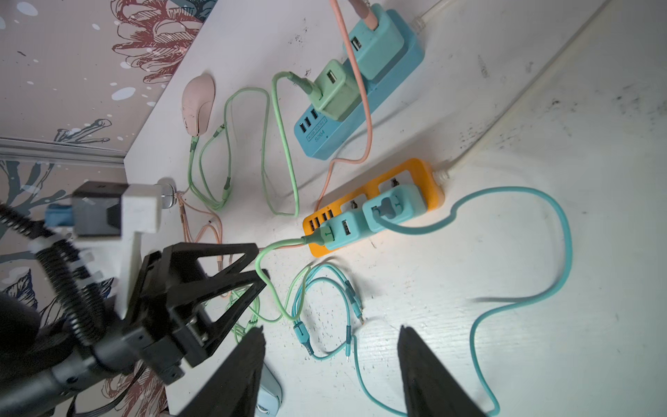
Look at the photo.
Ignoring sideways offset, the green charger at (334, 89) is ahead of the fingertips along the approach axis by 0.166 m.
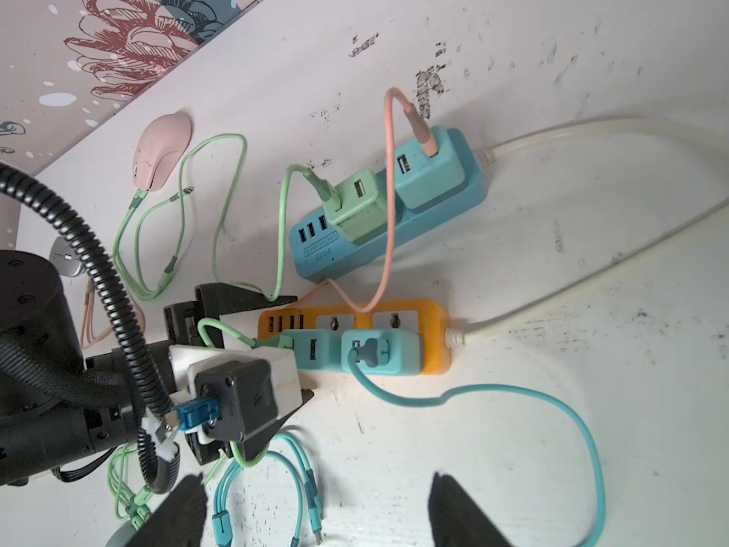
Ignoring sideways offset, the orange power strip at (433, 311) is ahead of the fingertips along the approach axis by 0.141 m.
